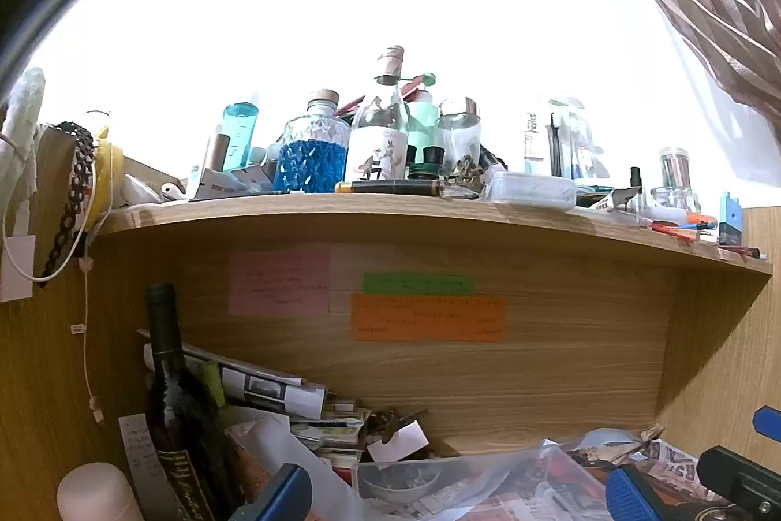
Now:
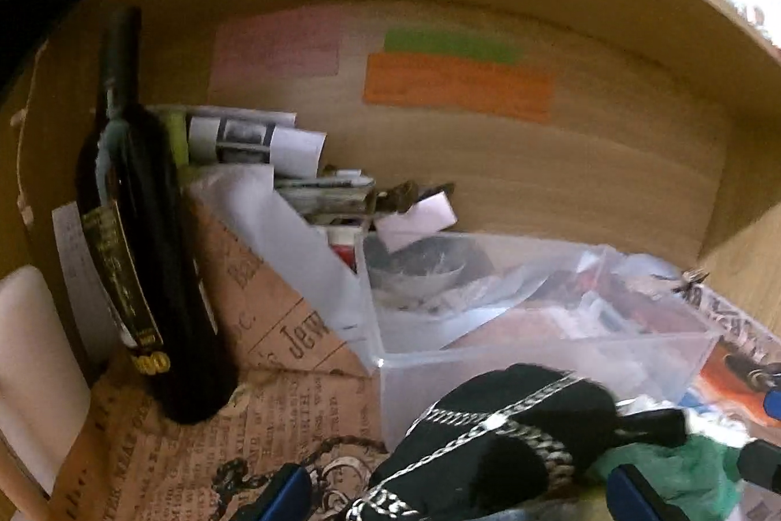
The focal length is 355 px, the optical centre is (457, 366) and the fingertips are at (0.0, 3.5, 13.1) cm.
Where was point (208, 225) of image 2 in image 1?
[247, 461]
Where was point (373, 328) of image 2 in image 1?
out of view
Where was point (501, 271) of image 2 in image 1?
[467, 477]
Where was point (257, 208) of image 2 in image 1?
[280, 447]
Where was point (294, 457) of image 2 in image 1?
out of view
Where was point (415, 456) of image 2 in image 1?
out of view
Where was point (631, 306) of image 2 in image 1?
[583, 487]
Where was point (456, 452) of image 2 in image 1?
out of view
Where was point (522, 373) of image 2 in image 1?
out of view
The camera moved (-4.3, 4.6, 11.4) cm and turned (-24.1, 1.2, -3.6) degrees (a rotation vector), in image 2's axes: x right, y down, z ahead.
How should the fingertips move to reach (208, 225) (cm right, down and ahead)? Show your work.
Same point in image 1: (247, 461)
Lens distortion: too large to triangulate
Depth ≈ 17.1 cm
Right of the camera ≈ -15.9 cm
Down from the camera ≈ -8.9 cm
Offset = (right, down, depth) − fingertips = (-15.9, -8.9, 17.1) − (0.0, 3.5, 13.1) = (-15.9, -12.4, 4.0) cm
Would the fingertips close on that exact spot? no
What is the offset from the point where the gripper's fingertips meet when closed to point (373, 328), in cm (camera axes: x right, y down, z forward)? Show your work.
Same point in image 1: out of view, so can't triangulate
Depth ≈ 16.2 cm
Right of the camera = (x − centre x) × depth ÷ focal length = (373 − 457) × 16.2 ÷ 355 = -3.8 cm
Down from the camera = (y − centre y) × depth ÷ focal length = (328 − 366) × 16.2 ÷ 355 = -1.7 cm
Offset = (right, down, depth) − fingertips = (-3.8, -1.7, 16.2) − (0.0, 3.5, 13.1) = (-3.8, -5.2, 3.1) cm
Would the fingertips close on that exact spot? no
